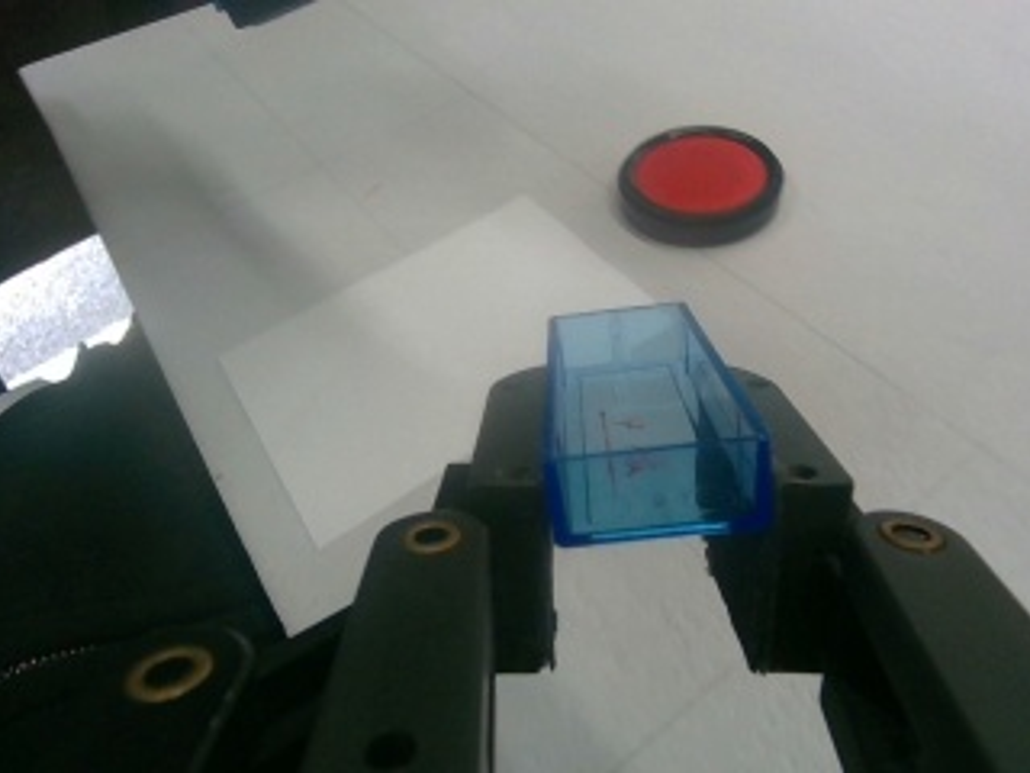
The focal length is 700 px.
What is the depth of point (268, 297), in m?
0.295
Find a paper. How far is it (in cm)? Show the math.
Position in the image: (358, 381)
Edge pixels: (268, 453), (603, 262)
Span in the image = √((603 − 268)² + (453 − 262)²) = 386 px
Actual span ≈ 14.7 cm
Depth = focal length × actual span ÷ span in the image = 700 × 14.7 ÷ 386 = 26.7 cm
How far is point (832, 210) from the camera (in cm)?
29.1
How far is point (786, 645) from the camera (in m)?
0.078
